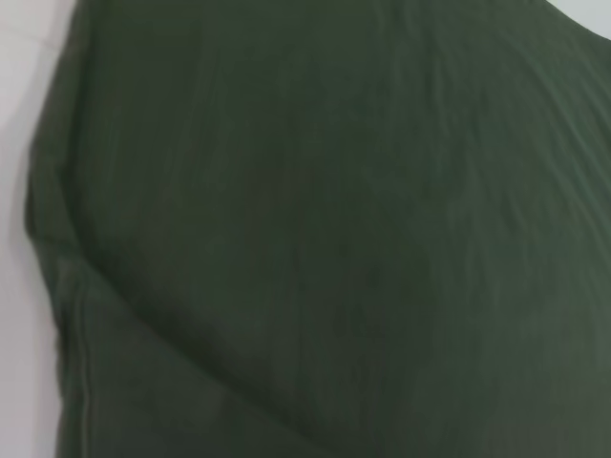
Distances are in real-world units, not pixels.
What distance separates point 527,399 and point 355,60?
22.8 centimetres

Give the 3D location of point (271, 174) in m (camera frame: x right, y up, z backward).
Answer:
(-0.014, 0.030, -0.294)

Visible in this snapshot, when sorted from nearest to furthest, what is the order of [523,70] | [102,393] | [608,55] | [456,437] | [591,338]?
[102,393] < [456,437] < [591,338] < [523,70] < [608,55]

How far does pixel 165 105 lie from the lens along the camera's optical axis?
0.276 metres

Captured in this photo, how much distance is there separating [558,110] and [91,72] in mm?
400

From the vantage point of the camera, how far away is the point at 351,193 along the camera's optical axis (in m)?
0.321

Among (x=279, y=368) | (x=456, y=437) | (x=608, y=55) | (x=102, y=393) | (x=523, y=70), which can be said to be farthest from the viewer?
(x=608, y=55)

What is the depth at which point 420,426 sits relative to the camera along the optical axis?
273mm

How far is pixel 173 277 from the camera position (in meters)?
0.235

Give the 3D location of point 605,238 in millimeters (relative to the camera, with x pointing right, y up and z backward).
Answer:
(236, -4, -453)

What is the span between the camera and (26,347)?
0.200 metres

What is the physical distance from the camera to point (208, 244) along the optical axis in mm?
253

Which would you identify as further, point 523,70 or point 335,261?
point 523,70

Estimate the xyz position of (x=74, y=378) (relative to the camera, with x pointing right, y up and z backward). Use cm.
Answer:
(-7.6, -4.9, -19.9)

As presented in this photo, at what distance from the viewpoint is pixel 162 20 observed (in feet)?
0.983

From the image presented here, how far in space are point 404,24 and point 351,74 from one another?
3.62 inches

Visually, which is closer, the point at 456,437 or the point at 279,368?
the point at 279,368

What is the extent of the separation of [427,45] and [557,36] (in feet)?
0.708

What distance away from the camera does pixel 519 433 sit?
12.11 inches

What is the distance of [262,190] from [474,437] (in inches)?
6.31

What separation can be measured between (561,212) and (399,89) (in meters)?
0.157

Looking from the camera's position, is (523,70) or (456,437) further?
(523,70)

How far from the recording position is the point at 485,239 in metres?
0.368
